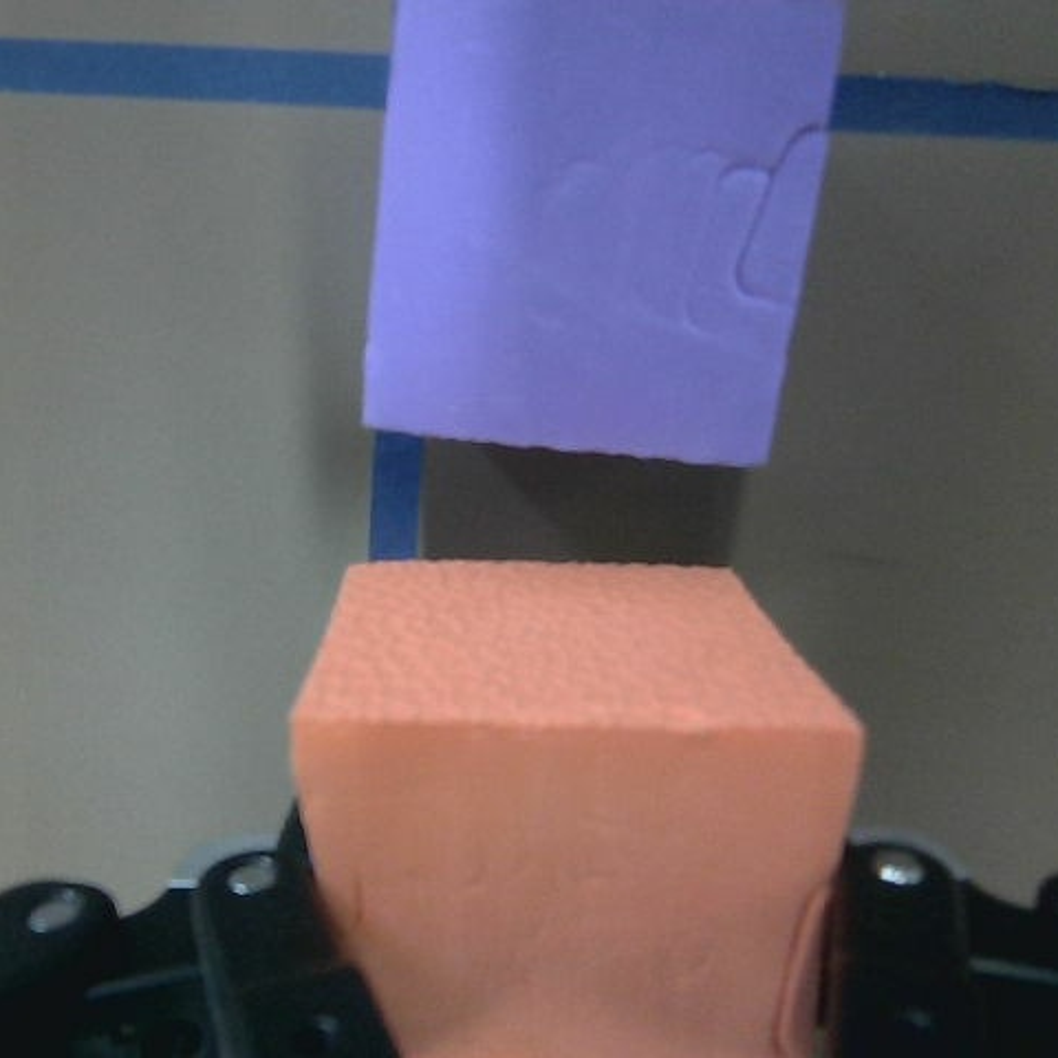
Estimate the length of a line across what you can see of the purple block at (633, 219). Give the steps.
Real size ≈ 5.6 cm
Opposite edges: (379, 195), (811, 237)
Size in pixels = √((811 − 379)² + (237 − 195)²) = 434 px
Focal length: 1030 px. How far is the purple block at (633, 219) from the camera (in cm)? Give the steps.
Depth = focal length × real size ÷ size in pixels = 1030 × 5.6 ÷ 434 = 13.3 cm
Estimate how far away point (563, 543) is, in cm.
20.7
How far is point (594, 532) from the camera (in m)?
0.206
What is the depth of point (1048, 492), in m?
0.197
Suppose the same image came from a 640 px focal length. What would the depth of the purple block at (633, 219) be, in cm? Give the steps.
Depth = focal length × real size ÷ size in pixels = 640 × 5.6 ÷ 434 = 8.3 cm
